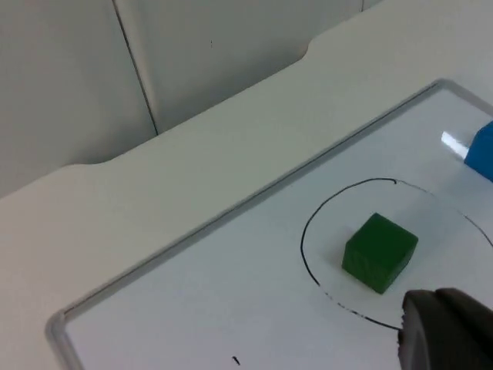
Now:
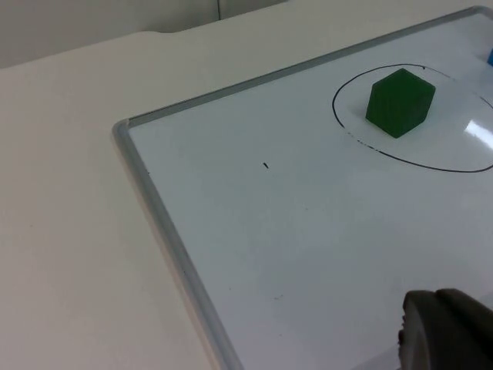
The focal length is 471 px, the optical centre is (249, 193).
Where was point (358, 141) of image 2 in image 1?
[338, 304]
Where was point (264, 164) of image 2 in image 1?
[234, 358]
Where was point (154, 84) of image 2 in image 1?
[90, 248]
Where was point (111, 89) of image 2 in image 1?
[38, 265]
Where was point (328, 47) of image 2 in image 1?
[285, 163]
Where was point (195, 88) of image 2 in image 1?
[139, 247]
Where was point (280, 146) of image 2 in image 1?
[249, 325]
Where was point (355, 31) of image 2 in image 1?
[312, 135]
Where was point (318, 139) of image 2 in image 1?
[292, 308]
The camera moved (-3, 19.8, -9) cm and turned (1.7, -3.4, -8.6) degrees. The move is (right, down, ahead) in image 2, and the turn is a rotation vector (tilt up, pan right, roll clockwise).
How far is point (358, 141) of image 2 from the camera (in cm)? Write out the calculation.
Match in image 1: (338, 304)
Lens distortion: small
With the camera's turn undone = (338, 304) rotated by (-1.7, 3.4, 8.6) degrees = (349, 335)
Shift in y = 335 - 141 = 194 px
Pixels from centre = 335 - 193 = 142 px
Depth = (focal length × move down - pixels from centre × move ahead) / shift = (471 × 19.8 - 142 × (-9)) / 194 = (9325.8 - (-1278)) / 194 = 10603.8 / 194 = 54.7 cm
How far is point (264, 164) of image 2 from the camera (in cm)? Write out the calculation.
Match in image 1: (234, 358)
Lens distortion: small
With the camera's turn undone = (234, 358) rotated by (-1.7, 3.4, 8.6) degrees = (236, 371)
Shift in y = 371 - 164 = 207 px
Pixels from centre = 371 - 193 = 178 px
Depth = (focal length × move down - pixels from centre × move ahead) / shift = (471 × 19.8 - 178 × (-9)) / 207 = (9325.8 - (-1602)) / 207 = 10927.8 / 207 = 52.8 cm
